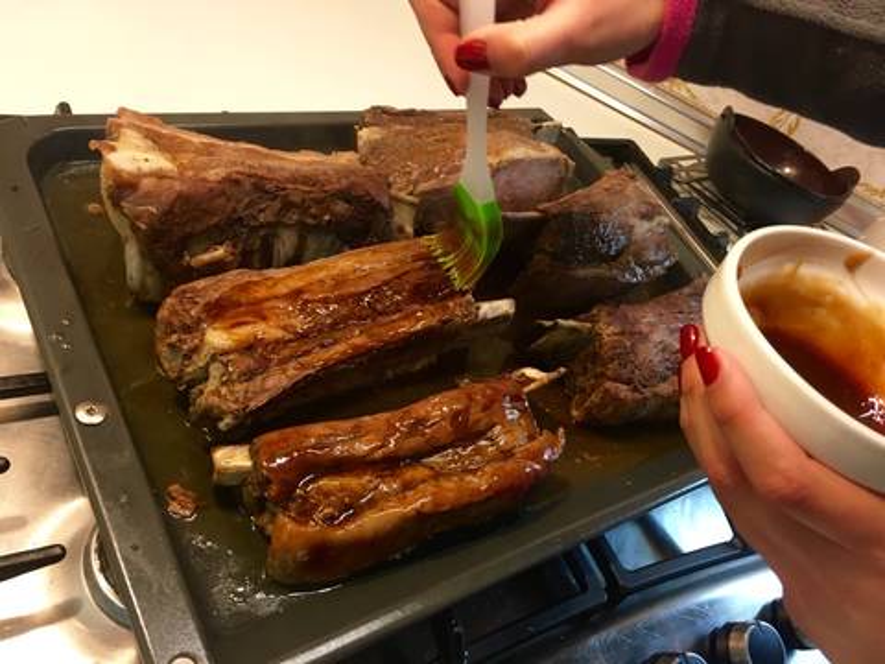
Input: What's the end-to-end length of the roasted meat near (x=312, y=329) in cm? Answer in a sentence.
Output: It's 22.2 centimetres long.
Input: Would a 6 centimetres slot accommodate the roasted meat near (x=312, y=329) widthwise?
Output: no
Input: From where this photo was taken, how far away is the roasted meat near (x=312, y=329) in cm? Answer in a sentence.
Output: Its depth is about 80.9 centimetres.
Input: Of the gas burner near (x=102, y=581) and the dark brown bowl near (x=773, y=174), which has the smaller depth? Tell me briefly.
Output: The gas burner, it seems.
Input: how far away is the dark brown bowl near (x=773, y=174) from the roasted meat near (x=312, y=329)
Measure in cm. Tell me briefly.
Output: About 48.0 centimetres, straight-line.
